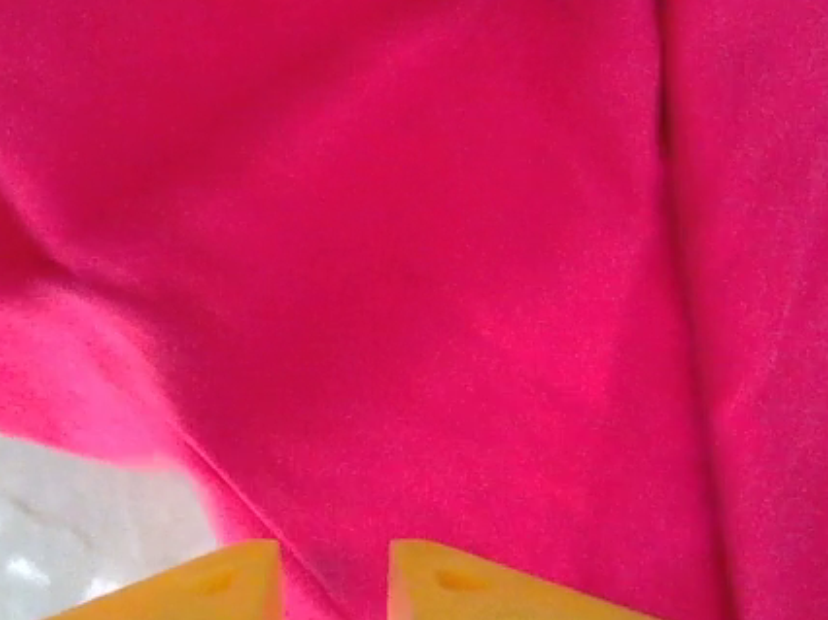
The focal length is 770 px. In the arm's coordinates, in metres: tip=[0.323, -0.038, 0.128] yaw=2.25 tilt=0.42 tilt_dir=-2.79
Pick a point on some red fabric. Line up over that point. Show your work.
Red fabric: at (471, 187)
Going straight down, the gripper lands at: (276, 415)
Offset right in the image ~ 0.052 m
Offset up in the image ~ 0.056 m
Image right, in the arm's axes = (cos(yaw), sin(yaw)) = (cos(2.25), sin(2.25)) = (-0.628, 0.778)
Image up, in the arm's axes = (-sin(yaw), cos(yaw)) = (-0.778, -0.628)
Move = offset right * image right + offset up * image up = 0.052 * (-0.628, 0.778) + 0.056 * (-0.778, -0.628) = (-0.076, 0.005) m
New position = tip + move = (0.323, -0.038) + (-0.076, 0.005) = (0.247, -0.033) m
Length of the move = sqrt((-0.076)**2 + 0.005**2) = 0.076 m
Lined up before moving (within 0.02 m)? 0.076 >= 0.02, so no
